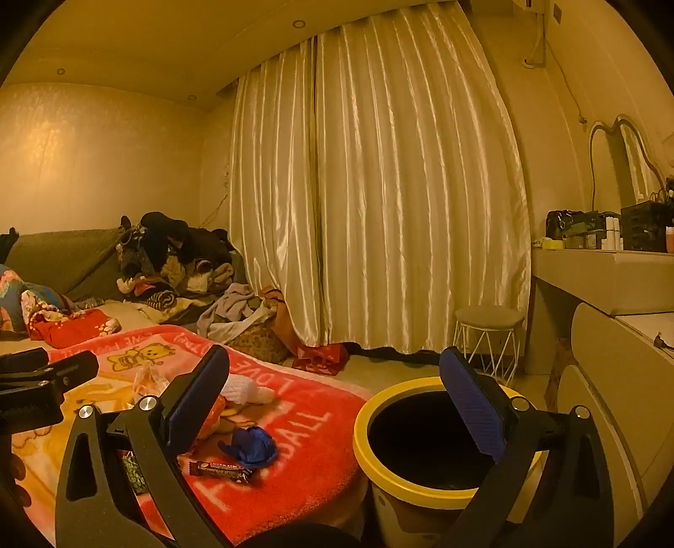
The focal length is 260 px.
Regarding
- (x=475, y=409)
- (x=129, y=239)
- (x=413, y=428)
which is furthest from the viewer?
(x=129, y=239)

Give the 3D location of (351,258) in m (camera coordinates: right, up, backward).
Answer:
(0.096, 0.109, -1.585)

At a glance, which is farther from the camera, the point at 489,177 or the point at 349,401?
the point at 489,177

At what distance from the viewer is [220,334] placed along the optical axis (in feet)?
4.871

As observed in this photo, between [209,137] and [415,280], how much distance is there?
9.269ft

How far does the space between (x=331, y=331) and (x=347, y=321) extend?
13.5cm

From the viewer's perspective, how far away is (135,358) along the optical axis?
53.5 cm

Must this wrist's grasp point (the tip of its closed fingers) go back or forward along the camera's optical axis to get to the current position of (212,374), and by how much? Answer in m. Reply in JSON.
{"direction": "back", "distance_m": 0.035}

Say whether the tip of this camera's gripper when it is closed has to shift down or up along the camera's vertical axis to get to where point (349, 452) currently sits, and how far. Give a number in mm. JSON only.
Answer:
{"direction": "down", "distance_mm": 203}

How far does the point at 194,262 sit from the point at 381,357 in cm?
150.8

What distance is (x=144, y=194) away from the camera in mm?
2003

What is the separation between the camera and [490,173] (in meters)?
1.134

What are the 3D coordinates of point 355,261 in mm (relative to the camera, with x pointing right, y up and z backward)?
(117, 93, -1578)

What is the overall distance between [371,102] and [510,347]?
165.4 centimetres

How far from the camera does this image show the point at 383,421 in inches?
13.86

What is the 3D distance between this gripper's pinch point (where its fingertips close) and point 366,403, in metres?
0.277

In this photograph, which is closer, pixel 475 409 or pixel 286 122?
pixel 475 409

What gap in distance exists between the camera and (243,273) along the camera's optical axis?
6.700 ft

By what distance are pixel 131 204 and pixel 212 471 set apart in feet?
8.813

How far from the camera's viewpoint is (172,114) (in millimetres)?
2113

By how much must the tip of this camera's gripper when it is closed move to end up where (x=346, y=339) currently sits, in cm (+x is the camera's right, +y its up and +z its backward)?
(6.7, -38.1, -154.5)

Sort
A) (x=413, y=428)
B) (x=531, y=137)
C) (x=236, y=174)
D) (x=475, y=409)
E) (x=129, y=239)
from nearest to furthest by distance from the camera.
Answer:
(x=475, y=409)
(x=413, y=428)
(x=531, y=137)
(x=129, y=239)
(x=236, y=174)

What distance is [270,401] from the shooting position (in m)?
0.405

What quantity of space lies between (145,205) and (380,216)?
228.9 centimetres

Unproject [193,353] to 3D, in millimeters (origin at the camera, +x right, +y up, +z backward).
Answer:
(-374, -203, -581)

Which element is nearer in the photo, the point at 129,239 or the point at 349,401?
the point at 349,401

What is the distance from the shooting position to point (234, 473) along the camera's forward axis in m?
0.213
